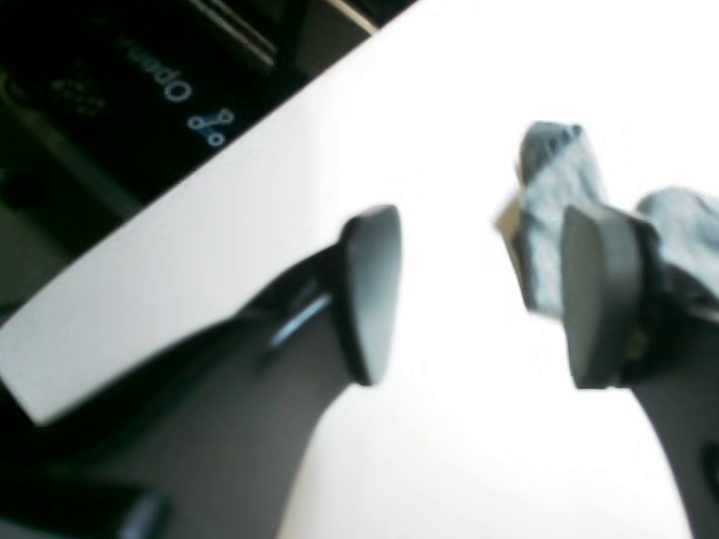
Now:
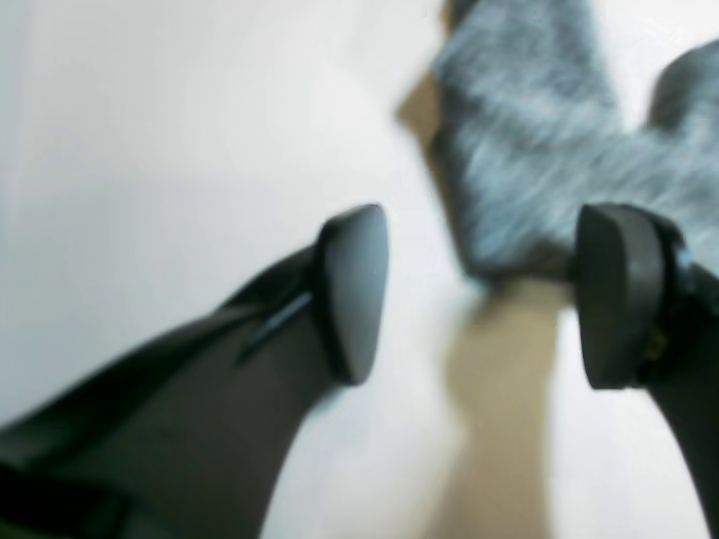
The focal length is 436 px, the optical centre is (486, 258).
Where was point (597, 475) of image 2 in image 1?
[602, 421]
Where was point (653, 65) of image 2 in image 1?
[631, 201]
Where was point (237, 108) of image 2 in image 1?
[416, 221]
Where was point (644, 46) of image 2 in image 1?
[627, 187]
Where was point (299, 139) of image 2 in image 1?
[446, 238]
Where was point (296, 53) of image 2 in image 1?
[444, 193]
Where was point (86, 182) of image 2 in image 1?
hidden
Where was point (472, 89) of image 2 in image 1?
[536, 215]
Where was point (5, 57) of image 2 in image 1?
[306, 194]
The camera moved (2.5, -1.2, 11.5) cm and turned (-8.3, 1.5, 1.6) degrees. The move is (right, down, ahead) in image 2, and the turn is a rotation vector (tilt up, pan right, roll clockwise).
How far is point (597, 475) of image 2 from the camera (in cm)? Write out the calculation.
In image 1: (602, 421)
Lens distortion: small
With the camera's turn undone = (602, 421) rotated by (8.3, -1.5, -1.6) degrees = (589, 349)
Parallax in y = 349 - 475 = -126 px
Pixels from centre = 349 - 258 = 91 px
Depth = (focal length × move down - pixels from centre × move ahead) / parallax = (436 × (-1.2) - 91 × 11.5) / (-126) = (-523.2 - 1046.5) / (-126) = -1569.7 / (-126) = 12.5 cm
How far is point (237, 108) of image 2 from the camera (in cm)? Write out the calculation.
In image 1: (416, 221)
Lens distortion: small
With the camera's turn undone = (416, 221) rotated by (8.3, -1.5, -1.6) degrees = (401, 158)
Parallax in x = 401 - 237 = 164 px
Pixels from centre = 401 - 486 = -85 px
Depth = (focal length × move right - pixels from centre × move ahead) / parallax = (436 × 2.5 - (-85) × 11.5) / 164 = (1090 - (-977.5)) / 164 = 2067.5 / 164 = 12.6 cm
